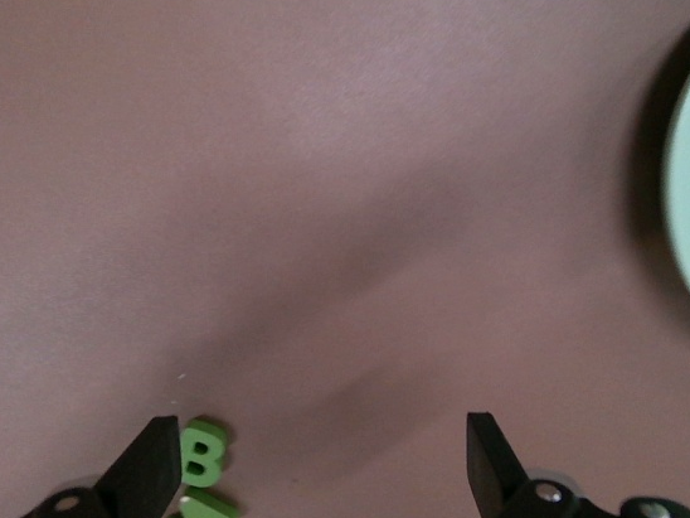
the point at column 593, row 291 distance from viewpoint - 23.6 cm
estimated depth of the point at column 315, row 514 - 26.4 cm
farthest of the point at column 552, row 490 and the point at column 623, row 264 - the point at column 623, row 264
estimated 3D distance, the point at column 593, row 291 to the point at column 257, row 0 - 20.6 cm
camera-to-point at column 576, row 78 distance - 21.4 cm
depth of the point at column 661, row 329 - 24.1 cm
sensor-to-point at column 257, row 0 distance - 20.6 cm
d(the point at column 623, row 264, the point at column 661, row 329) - 4.1 cm
